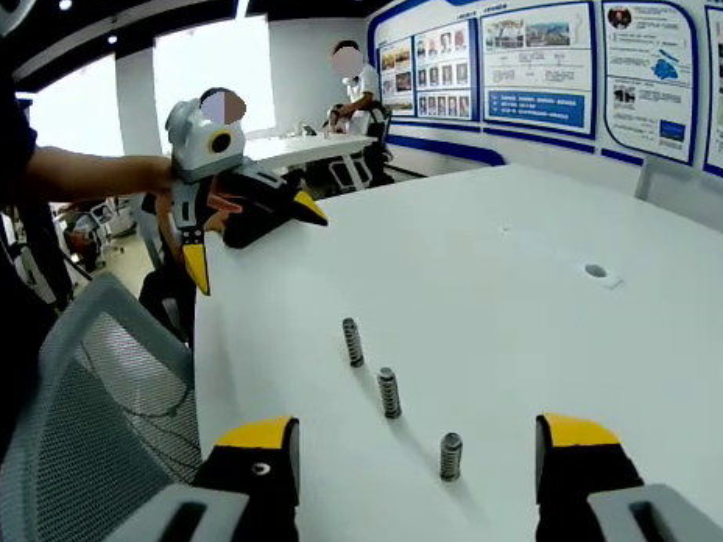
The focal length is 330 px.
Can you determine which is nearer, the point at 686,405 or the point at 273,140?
the point at 686,405

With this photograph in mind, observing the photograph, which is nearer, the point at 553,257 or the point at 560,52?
the point at 553,257

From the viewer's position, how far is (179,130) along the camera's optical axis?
0.888ft

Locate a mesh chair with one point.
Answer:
(86, 394)

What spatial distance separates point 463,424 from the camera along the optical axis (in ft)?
0.858

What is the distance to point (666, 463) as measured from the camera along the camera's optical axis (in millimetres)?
153

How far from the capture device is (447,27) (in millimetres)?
2586

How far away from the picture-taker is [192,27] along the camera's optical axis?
310.9cm

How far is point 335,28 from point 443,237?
4.768 meters

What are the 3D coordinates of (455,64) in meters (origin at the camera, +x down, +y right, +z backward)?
(-2.063, 0.854, -2.713)

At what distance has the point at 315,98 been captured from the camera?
420.7 cm

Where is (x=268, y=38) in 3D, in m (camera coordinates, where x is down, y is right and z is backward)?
(-3.153, -1.436, -3.599)

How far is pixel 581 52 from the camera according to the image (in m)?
1.493

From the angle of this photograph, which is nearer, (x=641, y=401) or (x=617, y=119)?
(x=641, y=401)

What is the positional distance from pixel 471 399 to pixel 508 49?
2856 millimetres

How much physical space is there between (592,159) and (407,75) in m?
2.614

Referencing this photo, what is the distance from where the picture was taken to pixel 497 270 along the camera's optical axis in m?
0.482

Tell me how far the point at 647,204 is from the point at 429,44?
3.228 m
